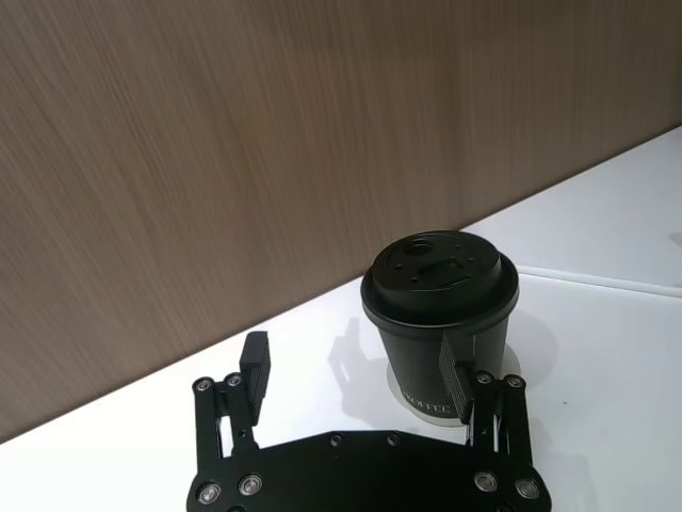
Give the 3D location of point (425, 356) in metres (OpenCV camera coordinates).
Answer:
(0.046, 0.053, 0.224)

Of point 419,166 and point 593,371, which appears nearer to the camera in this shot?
point 593,371

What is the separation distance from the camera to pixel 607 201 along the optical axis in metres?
0.47

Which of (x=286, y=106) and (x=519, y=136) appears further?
(x=519, y=136)

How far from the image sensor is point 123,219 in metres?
0.32

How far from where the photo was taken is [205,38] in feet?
0.97

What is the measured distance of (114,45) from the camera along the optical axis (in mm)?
275

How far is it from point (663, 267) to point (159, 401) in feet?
1.44

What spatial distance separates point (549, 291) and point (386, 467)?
296 millimetres

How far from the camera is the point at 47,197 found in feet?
0.95

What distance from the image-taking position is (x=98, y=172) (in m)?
0.30

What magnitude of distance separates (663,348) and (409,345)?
195mm

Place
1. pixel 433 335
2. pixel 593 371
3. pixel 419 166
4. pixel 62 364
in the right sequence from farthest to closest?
pixel 419 166 → pixel 62 364 → pixel 593 371 → pixel 433 335

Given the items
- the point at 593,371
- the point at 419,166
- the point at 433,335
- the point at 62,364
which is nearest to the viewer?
the point at 433,335

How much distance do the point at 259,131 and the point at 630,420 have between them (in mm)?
322

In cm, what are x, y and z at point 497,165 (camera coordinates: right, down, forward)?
(17.7, -10.4, 47.1)

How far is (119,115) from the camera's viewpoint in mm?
291

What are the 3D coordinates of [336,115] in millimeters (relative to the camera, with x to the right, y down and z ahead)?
(-3, -123, 362)

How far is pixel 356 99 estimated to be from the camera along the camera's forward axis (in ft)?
1.20

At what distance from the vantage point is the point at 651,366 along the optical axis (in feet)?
0.90

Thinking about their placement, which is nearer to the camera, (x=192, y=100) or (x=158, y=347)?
(x=192, y=100)

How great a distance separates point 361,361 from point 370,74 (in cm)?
24.3

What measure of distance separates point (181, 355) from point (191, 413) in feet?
0.23
